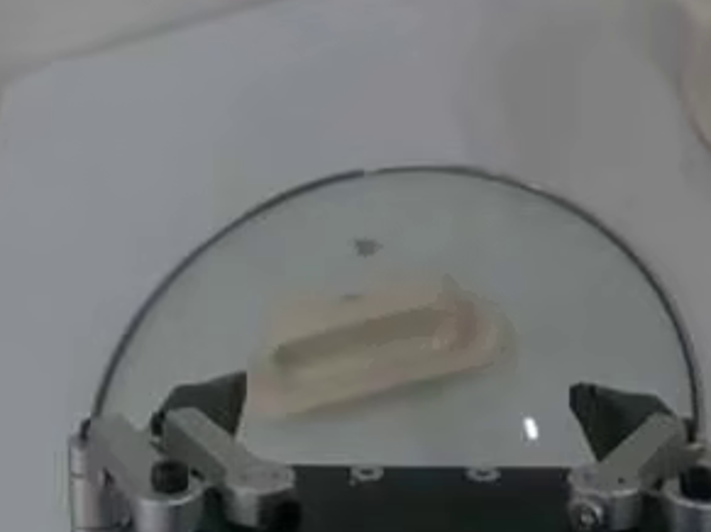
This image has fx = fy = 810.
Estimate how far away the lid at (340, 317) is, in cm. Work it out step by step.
Real size ≈ 26.6 cm
Opposite edges: (138, 317), (675, 317)
Size in the image = 675 - 138 = 537 px
Depth = focal length × real size / size in the image = 810 × 26.6 / 537 = 40.1 cm
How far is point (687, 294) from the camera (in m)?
0.378
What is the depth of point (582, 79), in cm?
49.5
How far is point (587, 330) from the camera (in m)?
0.365
